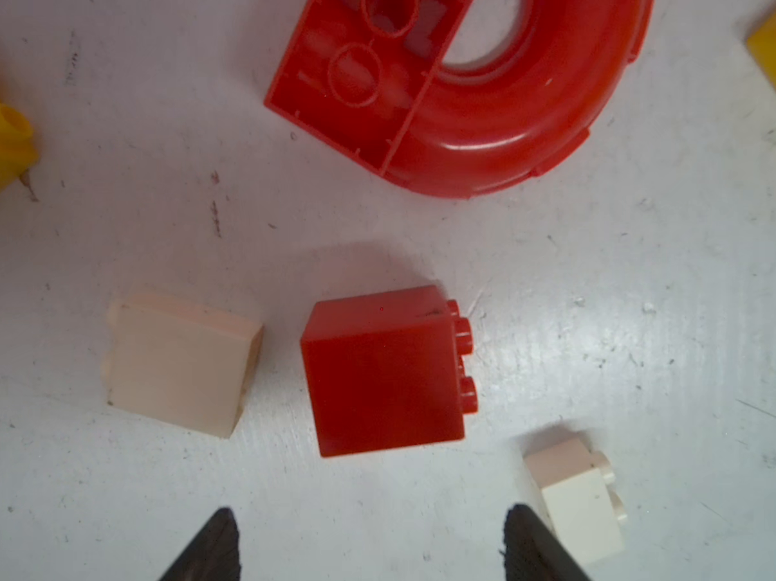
In the left-right direction, how far is the small white block from the fingers?
[a] left: 6.7 cm
[b] right: 6.7 cm
b
What forward distance along the gripper's pointing direction separates the fingertips from the small white block?
[a] 2.9 cm
[b] 10.5 cm
[c] 5.6 cm
a
